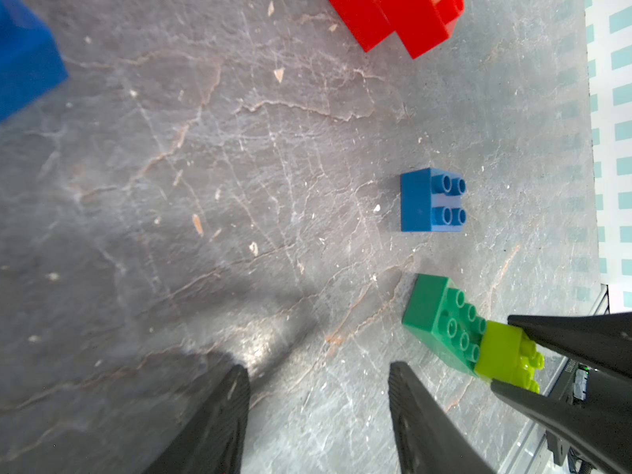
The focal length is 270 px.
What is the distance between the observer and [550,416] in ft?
0.420

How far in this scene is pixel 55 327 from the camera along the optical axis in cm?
7.0

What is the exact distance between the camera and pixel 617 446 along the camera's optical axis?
0.353 feet

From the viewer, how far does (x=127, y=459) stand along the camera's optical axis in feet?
0.258

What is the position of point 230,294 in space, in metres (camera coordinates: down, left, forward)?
(0.019, 0.031, 0.096)

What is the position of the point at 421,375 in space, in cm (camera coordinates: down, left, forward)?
(8.0, -6.5, 16.5)

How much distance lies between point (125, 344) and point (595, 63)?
79.3cm

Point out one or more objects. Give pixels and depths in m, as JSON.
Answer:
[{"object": "blue brick", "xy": [433, 200], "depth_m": 0.141}]

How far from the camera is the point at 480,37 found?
217 millimetres

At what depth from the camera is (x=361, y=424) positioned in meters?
0.135

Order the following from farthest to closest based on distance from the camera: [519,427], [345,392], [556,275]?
[556,275]
[519,427]
[345,392]

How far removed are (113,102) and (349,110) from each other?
0.316ft

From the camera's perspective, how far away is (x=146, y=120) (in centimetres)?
8.1

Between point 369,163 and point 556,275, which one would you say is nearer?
point 369,163

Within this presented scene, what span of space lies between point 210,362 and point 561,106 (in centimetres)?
51.1

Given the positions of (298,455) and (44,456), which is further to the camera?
(298,455)

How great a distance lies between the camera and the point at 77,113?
0.235ft
